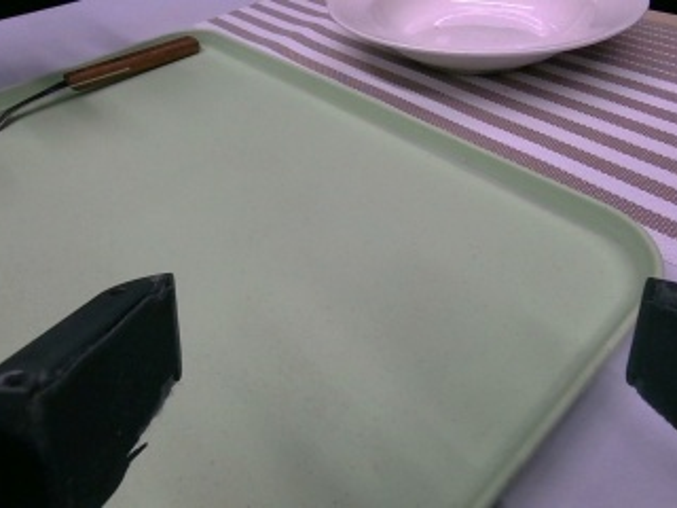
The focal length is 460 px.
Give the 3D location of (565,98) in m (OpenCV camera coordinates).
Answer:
(0.135, -0.092, 0.266)

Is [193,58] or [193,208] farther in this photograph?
[193,58]

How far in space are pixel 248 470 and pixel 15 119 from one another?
295mm

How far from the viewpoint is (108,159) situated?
0.866ft

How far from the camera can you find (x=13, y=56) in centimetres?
39.6

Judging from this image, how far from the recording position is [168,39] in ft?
1.201

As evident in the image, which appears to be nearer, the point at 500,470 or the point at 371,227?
the point at 500,470

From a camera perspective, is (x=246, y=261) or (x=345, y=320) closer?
(x=345, y=320)

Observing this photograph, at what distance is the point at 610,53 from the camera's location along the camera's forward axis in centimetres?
30.2

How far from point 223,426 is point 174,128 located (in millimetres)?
198

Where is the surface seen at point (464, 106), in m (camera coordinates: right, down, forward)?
(0.075, -0.088, 0.270)

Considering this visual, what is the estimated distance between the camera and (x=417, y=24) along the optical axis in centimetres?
34.8

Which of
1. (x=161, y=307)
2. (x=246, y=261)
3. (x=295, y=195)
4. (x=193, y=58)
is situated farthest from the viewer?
(x=193, y=58)

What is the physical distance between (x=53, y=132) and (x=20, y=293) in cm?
13.9

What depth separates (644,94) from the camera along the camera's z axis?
26.2 centimetres

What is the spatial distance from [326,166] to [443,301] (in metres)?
0.102

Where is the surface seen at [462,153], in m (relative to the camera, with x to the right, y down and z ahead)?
(0.061, -0.049, 0.223)

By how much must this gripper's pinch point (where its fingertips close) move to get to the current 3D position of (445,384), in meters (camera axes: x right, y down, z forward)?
(0.021, 0.034, 0.036)

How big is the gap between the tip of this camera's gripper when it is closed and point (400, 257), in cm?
7.7

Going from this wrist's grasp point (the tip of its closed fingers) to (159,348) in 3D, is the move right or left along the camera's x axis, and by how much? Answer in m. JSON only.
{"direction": "left", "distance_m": 0.043}

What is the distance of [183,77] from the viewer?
1.081 feet

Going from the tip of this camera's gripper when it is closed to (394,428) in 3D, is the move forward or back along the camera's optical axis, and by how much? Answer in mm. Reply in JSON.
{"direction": "forward", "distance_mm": 28}

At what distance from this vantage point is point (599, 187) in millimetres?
209

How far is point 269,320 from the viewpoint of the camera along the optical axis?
17.3 cm

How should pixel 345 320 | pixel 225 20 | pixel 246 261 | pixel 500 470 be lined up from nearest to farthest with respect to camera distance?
1. pixel 500 470
2. pixel 345 320
3. pixel 246 261
4. pixel 225 20

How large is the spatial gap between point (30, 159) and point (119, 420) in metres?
0.263

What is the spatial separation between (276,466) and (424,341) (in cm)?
6.3
